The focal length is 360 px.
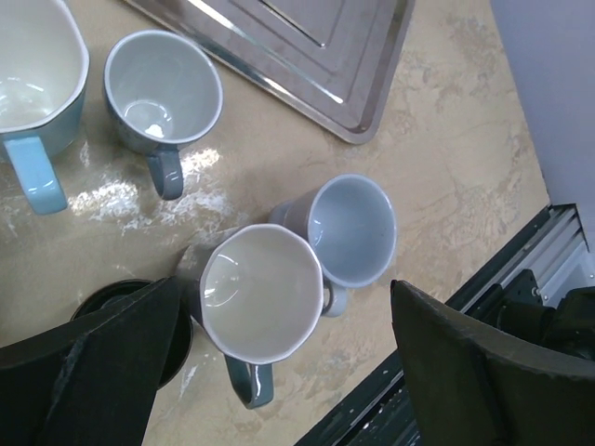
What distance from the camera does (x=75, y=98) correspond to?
172 millimetres

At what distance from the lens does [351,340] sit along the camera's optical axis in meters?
0.387

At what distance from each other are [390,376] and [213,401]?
0.677 feet

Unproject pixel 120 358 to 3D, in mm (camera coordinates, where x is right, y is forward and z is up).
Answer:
(-50, 99, -36)

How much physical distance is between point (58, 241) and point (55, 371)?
0.736 ft

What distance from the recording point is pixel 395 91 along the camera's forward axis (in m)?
0.439

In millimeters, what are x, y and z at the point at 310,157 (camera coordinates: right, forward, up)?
(7, 370, 70)

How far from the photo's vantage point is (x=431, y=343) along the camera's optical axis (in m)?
0.101

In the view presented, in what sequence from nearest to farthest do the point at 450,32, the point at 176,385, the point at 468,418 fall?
1. the point at 468,418
2. the point at 176,385
3. the point at 450,32

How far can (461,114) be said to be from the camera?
50.3cm

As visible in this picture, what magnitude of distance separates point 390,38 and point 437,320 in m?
0.425

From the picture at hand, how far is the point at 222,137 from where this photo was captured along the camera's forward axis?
325 millimetres

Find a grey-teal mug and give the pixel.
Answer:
(257,295)

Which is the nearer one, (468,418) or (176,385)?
(468,418)

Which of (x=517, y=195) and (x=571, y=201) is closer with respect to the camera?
(x=517, y=195)

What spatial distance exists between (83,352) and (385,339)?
37.2 centimetres

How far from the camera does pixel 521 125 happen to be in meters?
0.582

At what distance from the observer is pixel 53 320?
0.254 metres
